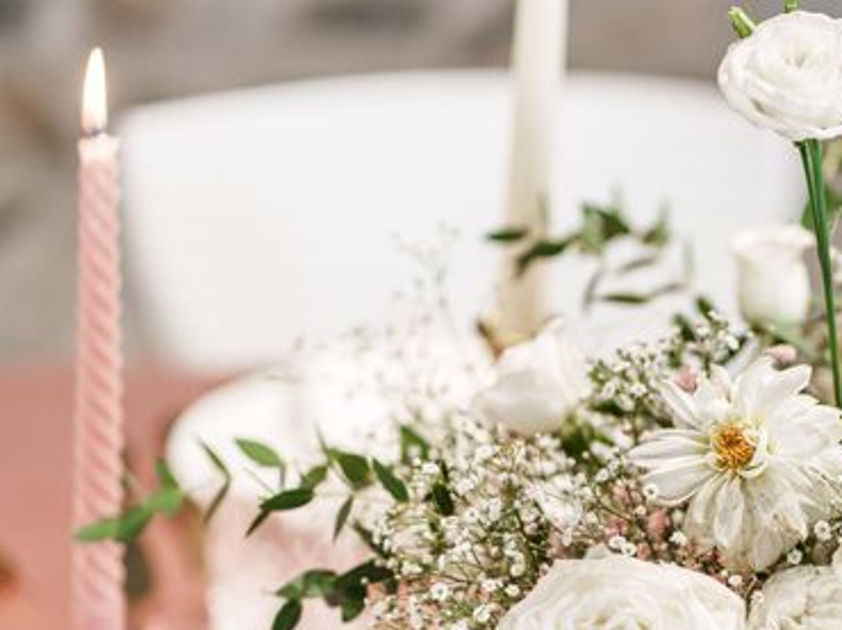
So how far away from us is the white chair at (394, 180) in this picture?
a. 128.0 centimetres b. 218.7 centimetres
b
